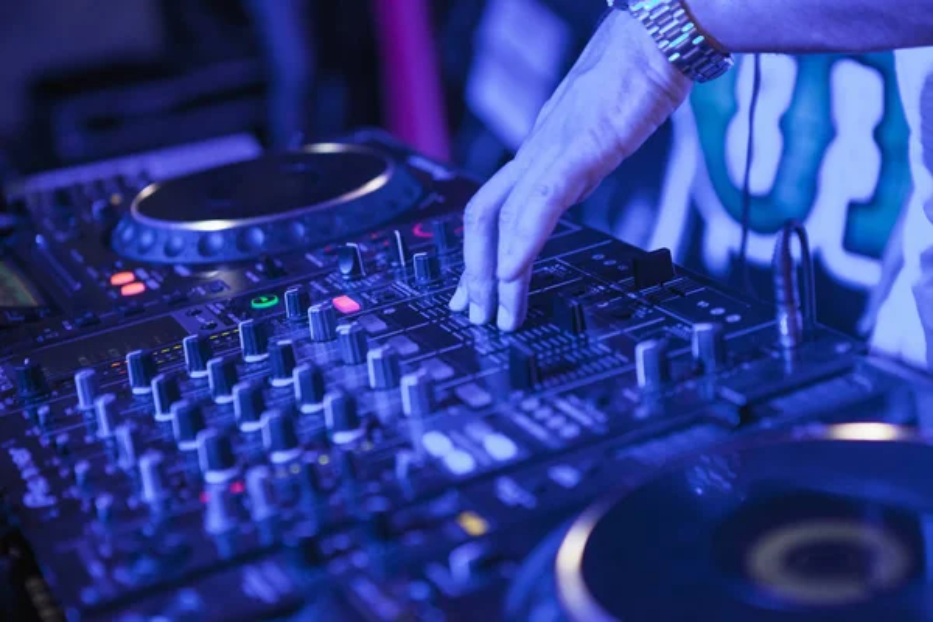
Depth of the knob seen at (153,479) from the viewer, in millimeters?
762
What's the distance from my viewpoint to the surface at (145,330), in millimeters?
944
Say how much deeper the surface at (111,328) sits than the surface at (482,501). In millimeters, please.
224
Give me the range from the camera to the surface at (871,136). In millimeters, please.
1051
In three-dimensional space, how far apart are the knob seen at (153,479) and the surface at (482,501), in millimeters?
130
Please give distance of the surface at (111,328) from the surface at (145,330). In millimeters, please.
24
